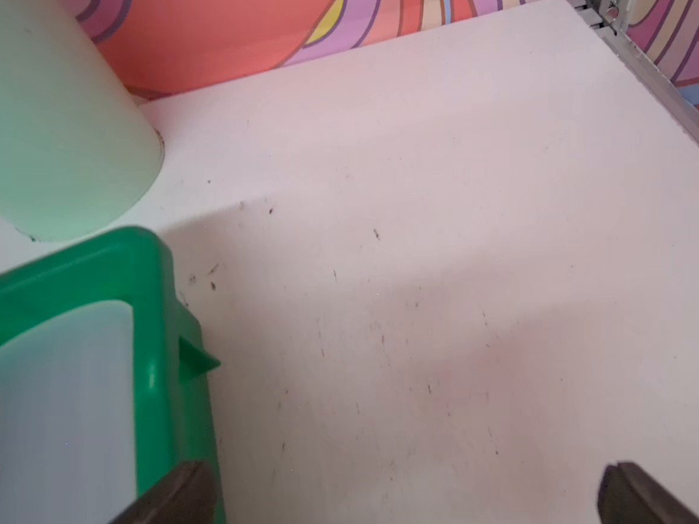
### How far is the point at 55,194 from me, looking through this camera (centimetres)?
28.0 cm

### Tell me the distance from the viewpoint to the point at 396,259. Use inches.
9.0 in

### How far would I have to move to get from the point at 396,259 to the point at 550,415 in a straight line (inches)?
4.3 in

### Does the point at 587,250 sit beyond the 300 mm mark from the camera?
no

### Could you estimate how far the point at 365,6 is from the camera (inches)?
14.1 in

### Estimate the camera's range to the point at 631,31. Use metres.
0.310 m

